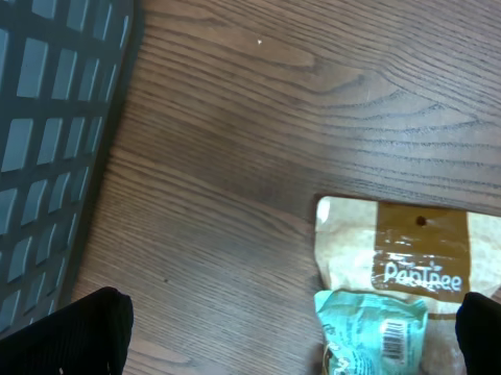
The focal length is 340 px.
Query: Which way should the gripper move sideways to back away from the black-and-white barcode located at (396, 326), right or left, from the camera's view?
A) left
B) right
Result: A
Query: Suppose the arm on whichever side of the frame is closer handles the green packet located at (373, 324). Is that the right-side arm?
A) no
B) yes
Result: B
